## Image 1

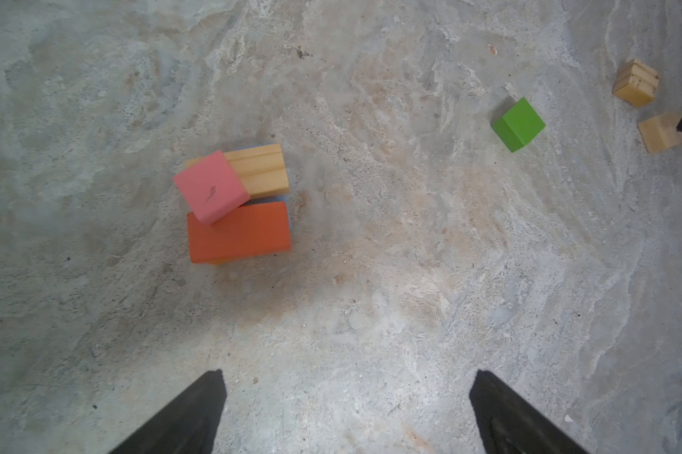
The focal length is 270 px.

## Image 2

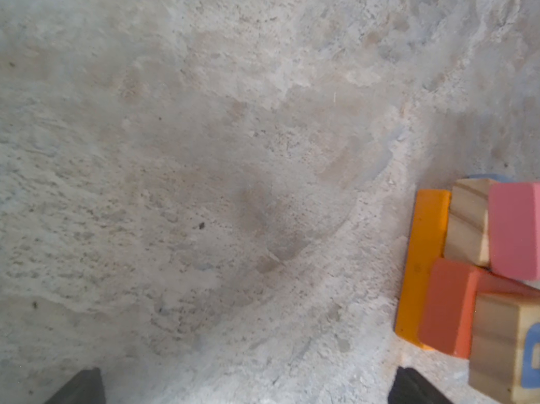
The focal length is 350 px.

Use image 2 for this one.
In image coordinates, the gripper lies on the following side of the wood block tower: left.
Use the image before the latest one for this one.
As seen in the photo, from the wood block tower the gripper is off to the right.
